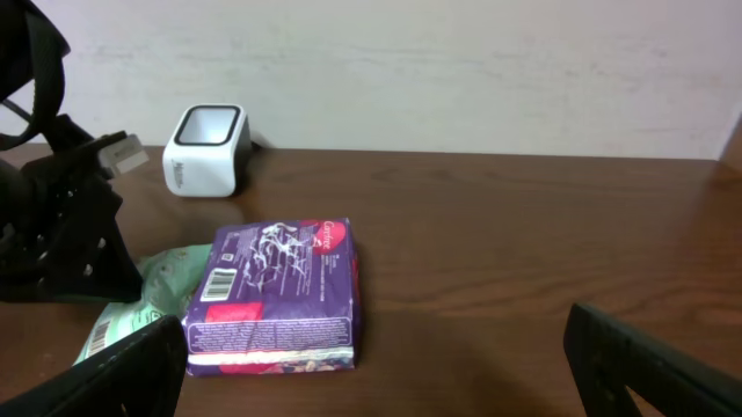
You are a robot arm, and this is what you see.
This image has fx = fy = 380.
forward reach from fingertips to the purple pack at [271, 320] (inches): 4.6
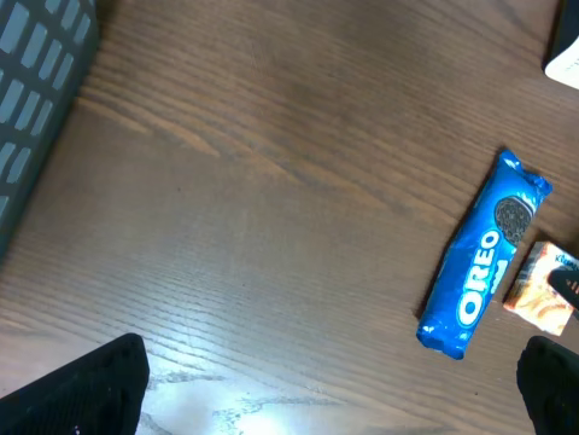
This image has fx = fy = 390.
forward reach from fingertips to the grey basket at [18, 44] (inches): 6.6
